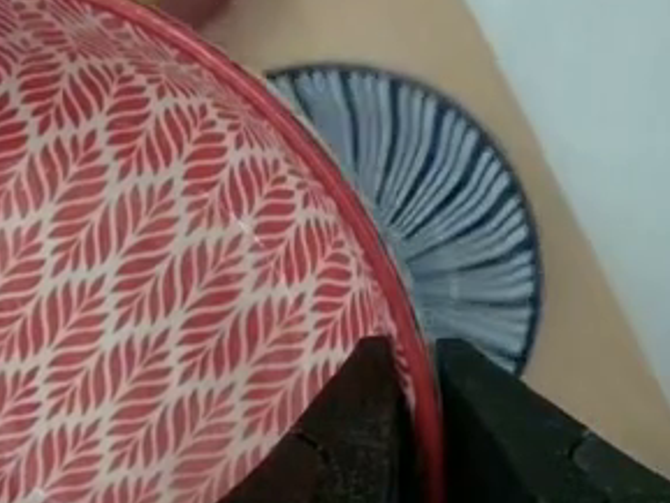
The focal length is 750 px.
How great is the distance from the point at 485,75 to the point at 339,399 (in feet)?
0.66

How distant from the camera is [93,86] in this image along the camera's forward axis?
0.12 meters

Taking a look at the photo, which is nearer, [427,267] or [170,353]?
[170,353]

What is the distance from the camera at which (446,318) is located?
218 mm

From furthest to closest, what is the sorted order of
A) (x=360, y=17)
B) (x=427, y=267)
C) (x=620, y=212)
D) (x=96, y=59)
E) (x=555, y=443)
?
1. (x=620, y=212)
2. (x=360, y=17)
3. (x=427, y=267)
4. (x=96, y=59)
5. (x=555, y=443)

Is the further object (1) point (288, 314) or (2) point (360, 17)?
(2) point (360, 17)

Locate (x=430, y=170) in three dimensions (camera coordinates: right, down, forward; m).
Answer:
(0.028, -0.024, 0.217)

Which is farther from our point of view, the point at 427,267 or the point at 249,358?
the point at 427,267

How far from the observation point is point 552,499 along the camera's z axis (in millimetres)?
61

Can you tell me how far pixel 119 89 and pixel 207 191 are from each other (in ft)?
0.07

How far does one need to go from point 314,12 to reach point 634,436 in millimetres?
183

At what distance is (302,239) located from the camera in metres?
0.12

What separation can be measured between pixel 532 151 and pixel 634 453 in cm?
10.5

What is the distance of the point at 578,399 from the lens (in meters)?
0.24

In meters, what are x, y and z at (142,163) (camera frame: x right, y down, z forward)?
(-0.032, -0.015, 0.125)

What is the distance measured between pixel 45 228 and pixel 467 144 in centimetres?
12.2

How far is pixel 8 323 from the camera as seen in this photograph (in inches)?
5.24

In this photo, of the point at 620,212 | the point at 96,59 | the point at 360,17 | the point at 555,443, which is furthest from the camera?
the point at 620,212

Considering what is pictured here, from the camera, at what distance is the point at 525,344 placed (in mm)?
212

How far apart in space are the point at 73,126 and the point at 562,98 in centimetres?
32.6

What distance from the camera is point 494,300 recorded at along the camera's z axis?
21.4cm

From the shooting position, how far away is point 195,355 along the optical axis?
12.7 centimetres

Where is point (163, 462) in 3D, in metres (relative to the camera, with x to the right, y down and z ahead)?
(-0.029, 0.035, 0.126)
